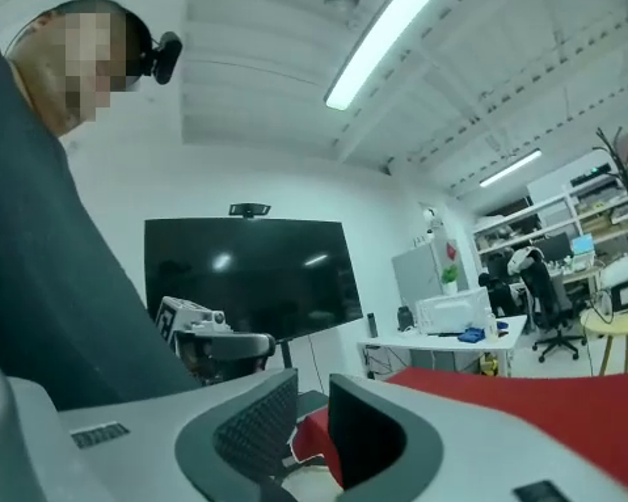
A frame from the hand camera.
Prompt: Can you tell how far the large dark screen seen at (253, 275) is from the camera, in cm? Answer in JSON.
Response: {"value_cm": 104.4}

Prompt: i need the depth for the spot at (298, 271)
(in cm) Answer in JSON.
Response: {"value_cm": 118.4}

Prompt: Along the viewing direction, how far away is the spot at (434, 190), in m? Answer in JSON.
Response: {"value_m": 2.805}

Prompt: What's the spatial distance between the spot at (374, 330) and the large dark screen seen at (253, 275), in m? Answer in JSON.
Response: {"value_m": 1.233}

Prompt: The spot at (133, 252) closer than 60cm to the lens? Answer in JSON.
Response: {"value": false}

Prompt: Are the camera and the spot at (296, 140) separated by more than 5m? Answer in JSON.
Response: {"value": false}

